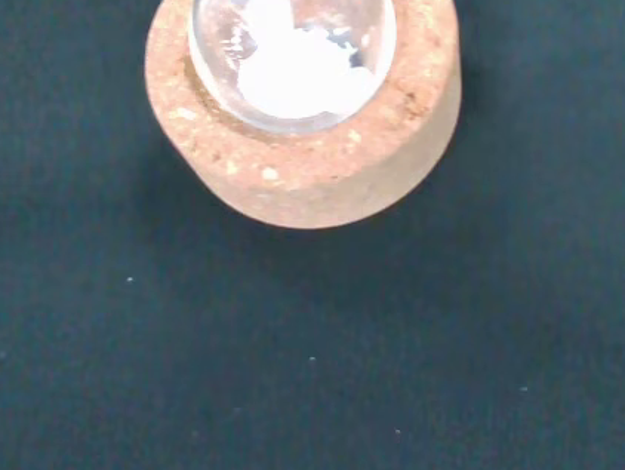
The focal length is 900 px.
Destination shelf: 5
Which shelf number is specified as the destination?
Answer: Shelf 5
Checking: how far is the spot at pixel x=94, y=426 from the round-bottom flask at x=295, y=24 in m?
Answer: Roughly 0.110 m.
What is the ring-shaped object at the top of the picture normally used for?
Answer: Supporting a round-bottomed vessel
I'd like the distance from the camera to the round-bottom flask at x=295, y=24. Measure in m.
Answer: Close to 0.199 m.
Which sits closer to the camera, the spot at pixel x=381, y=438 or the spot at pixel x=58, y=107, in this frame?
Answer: the spot at pixel x=381, y=438
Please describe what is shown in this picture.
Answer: A clear, rounded glass vessel rests in a brown cork ring on a dark surface with a few small white specks.
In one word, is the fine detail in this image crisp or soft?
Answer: Soft
